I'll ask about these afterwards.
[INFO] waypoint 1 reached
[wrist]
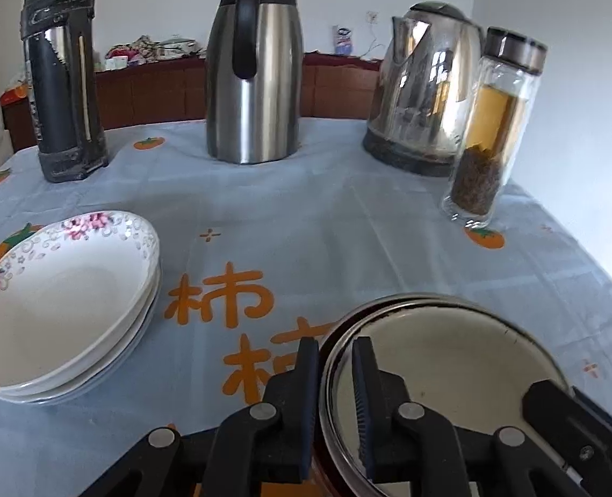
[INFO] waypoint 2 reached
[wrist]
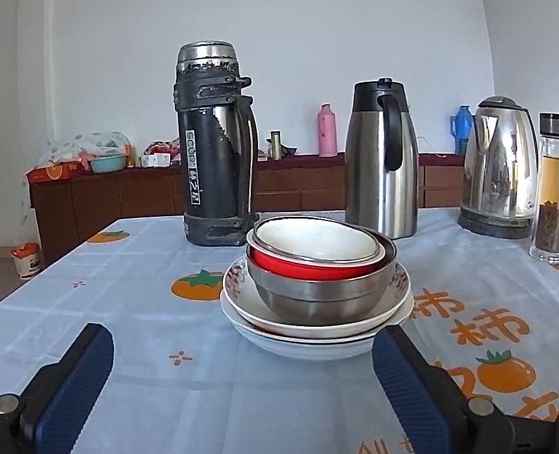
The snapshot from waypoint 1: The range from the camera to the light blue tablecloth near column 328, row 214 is 325 millimeters.
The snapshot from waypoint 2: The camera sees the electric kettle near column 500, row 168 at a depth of 562 millimeters.
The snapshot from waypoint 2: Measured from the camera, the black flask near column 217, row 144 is 544 millimeters away.
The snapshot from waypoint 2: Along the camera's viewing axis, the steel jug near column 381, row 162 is 556 millimeters out.
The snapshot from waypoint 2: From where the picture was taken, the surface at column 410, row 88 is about 2430 millimeters away.
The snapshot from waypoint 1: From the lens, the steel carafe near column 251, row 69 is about 309 millimeters away.
